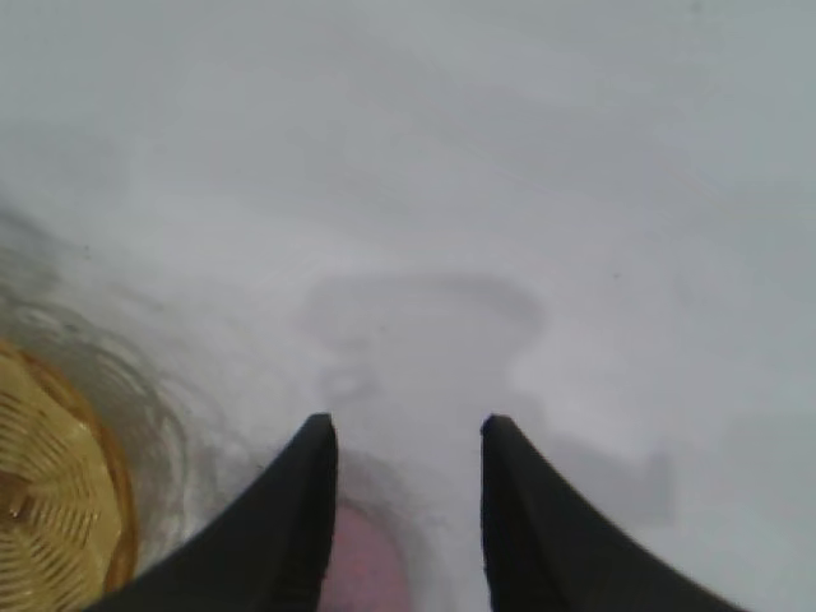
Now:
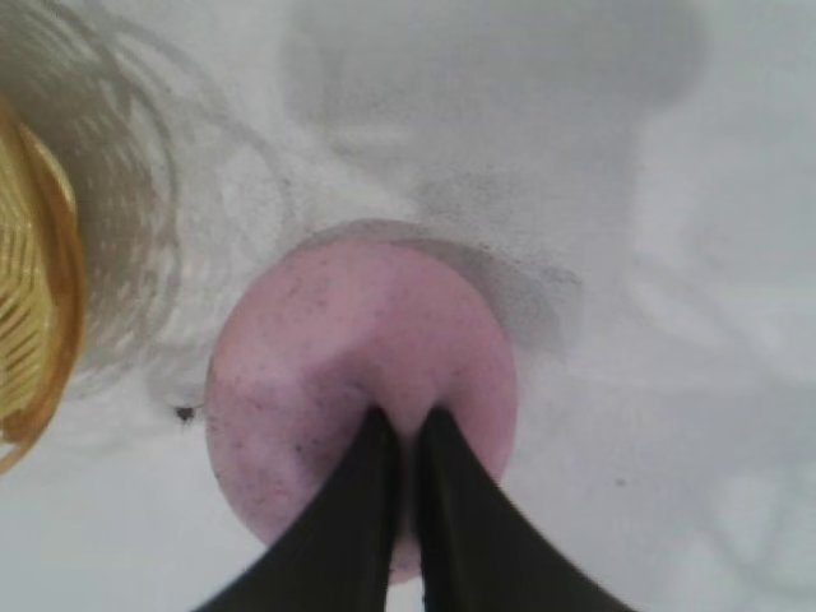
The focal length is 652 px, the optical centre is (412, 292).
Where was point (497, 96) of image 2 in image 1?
[391, 411]
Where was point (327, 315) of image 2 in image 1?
hidden
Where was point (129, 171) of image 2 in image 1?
[156, 463]
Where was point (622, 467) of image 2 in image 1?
out of view
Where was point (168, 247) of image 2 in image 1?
[177, 515]
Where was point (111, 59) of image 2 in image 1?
[153, 393]
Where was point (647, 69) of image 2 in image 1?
[474, 395]
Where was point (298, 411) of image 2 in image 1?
out of view
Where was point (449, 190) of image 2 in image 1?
[364, 468]
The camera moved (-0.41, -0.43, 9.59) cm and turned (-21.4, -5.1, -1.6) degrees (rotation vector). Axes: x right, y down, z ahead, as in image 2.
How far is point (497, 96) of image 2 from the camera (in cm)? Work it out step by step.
Match in image 1: (391, 411)
Lens distortion: small
Without the rotation = (391, 411) rotated by (21.4, 5.1, 1.6) degrees = (450, 165)
Disparity in y = 165 − 96 = 69 px
Pixels from centre = 165 − 292 = -127 px
Depth = (focal length × move down − pixels from centre × move ahead) ÷ disparity = (652 × (-0.43) − (-127) × 9.59) ÷ 69 = (-280.36 − (-1217.93)) ÷ 69 = 937.57 ÷ 69 = 13.6 cm
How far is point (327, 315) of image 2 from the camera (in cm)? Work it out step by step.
Match in image 1: hidden, so can't triangulate
Estimated depth ≈ 12.4 cm
